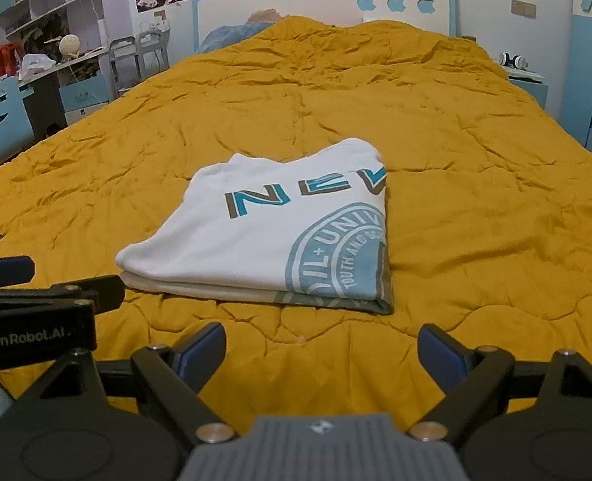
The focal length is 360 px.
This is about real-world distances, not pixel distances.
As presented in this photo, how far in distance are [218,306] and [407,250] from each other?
0.18 m

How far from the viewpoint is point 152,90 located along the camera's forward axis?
3.801ft

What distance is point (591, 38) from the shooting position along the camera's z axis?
121.6 centimetres

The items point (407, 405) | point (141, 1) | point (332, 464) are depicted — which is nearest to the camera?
point (332, 464)

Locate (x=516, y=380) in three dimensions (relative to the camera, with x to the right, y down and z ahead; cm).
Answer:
(5.9, 3.8, 7.9)

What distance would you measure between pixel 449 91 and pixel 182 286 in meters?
0.90

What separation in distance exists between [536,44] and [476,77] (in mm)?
1087

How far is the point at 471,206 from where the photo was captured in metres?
0.39

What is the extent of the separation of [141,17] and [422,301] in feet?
8.30

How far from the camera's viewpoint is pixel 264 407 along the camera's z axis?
222mm

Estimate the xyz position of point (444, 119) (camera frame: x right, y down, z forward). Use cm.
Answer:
(31.1, -25.9, 69.5)

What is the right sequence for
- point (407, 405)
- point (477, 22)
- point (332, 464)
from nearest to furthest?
point (332, 464)
point (407, 405)
point (477, 22)

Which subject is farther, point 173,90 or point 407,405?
point 173,90

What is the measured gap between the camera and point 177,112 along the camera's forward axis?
37.08 inches

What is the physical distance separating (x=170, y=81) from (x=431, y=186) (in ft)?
3.72

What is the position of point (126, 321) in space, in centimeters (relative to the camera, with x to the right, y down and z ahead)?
(-14.3, 6.7, 27.8)

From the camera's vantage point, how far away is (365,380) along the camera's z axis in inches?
9.07

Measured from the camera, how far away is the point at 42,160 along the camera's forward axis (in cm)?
74.1

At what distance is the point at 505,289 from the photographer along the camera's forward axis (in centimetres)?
27.2

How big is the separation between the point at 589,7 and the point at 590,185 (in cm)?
174.8

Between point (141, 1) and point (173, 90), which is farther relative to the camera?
point (141, 1)

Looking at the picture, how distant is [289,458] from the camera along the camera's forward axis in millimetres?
51
